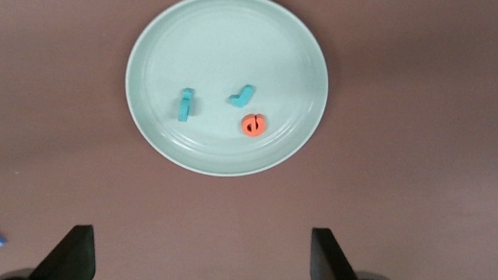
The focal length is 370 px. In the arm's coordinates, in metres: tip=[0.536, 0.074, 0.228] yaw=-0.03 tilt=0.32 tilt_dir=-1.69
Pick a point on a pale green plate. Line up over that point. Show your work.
Pale green plate: at (216, 42)
Where the gripper would land: (224, 62)
Gap right in the image ≈ -0.008 m
Gap up in the image ≈ 0.021 m
Image right, in the arm's axes = (cos(yaw), sin(yaw)) = (cos(-0.03), sin(-0.03)) = (1.000, -0.030)
Image up, in the arm's axes = (-sin(yaw), cos(yaw)) = (0.030, 1.000)
Move = gap right × image right + gap up × image up = -0.008 × (1.000, -0.030) + 0.021 × (0.030, 1.000) = (-0.007, 0.021) m
Target = tip + move = (0.536, 0.074) + (-0.007, 0.021) = (0.529, 0.095) m
Length of the move = √((-0.007)² + 0.021²) = 0.022 m
Lined up before moving (within 0.02 m)? 0.022 ≥ 0.02, so no
